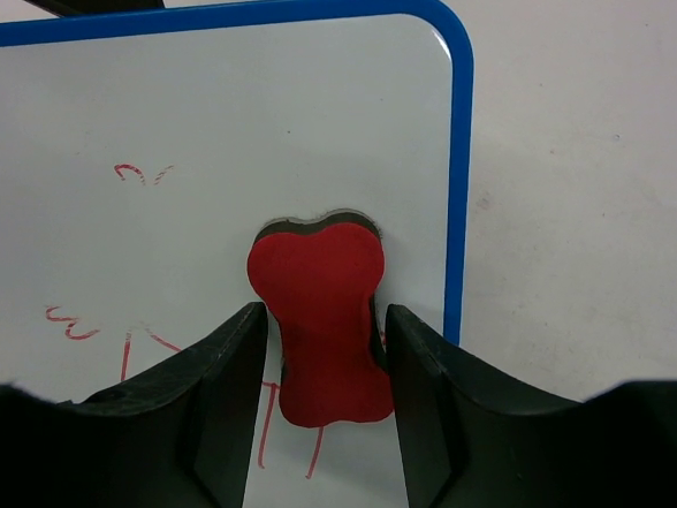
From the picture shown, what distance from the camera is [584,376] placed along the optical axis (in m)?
0.236

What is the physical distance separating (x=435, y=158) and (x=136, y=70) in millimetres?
87

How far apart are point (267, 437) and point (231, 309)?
59 mm

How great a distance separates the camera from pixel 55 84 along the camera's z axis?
12.1 cm

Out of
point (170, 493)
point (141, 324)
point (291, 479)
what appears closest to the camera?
point (170, 493)

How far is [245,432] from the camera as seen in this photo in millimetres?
114

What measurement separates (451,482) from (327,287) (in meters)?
0.069

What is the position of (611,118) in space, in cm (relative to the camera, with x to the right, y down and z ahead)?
(16.1, -8.0, 26.8)

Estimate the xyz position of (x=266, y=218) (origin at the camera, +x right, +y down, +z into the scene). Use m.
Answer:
(-0.022, -0.011, 0.136)

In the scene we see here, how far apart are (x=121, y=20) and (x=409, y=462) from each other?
132 mm

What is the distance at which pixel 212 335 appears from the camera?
110 mm

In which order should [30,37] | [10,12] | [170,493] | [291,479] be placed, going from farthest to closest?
[10,12] → [291,479] → [30,37] → [170,493]

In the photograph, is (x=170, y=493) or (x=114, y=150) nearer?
(x=170, y=493)

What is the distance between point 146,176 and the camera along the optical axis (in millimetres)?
132

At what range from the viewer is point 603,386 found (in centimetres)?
23.5

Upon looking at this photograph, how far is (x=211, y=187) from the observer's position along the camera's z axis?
0.133 metres

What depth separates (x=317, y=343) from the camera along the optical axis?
0.136 m

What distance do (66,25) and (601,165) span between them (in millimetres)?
266

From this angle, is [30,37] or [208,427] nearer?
[208,427]

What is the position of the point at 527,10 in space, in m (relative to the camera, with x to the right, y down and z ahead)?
(0.120, -0.154, 0.286)

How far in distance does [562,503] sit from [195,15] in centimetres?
12.7

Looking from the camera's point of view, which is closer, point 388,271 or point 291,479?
point 388,271

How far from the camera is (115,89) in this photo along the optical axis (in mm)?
123
